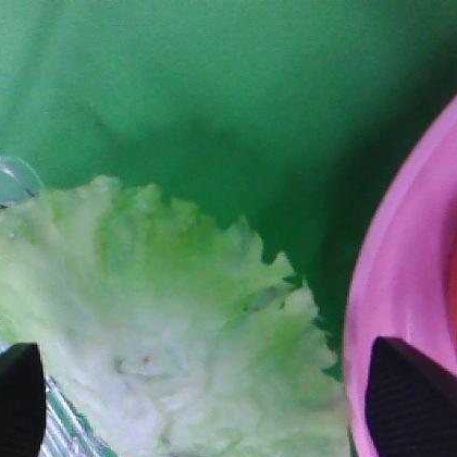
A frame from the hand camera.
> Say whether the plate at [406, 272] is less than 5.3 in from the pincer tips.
yes
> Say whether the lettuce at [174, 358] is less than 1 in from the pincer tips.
yes
